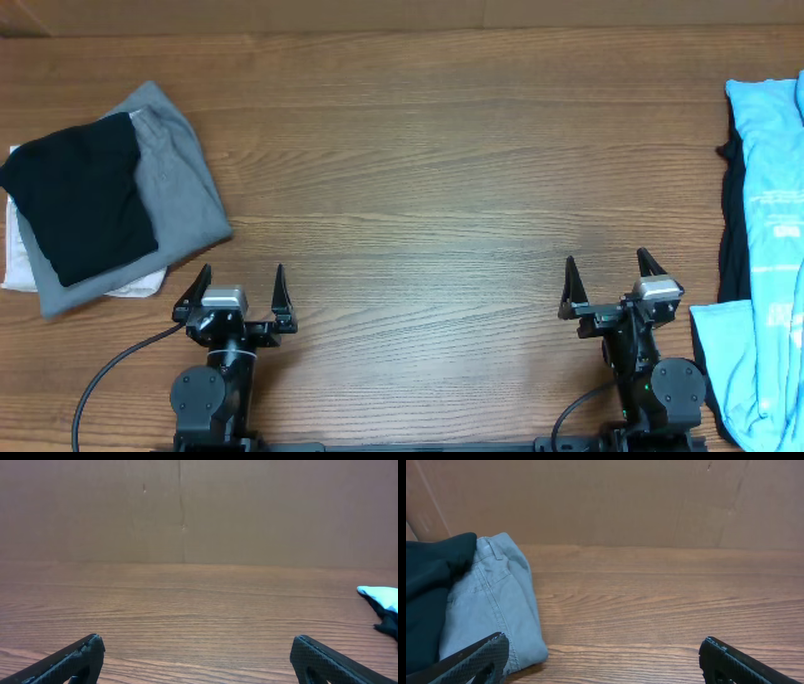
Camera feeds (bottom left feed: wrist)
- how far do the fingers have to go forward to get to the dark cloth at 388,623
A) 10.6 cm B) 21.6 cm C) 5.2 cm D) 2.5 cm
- B
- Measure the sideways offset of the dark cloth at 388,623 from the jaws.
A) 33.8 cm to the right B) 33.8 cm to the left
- A
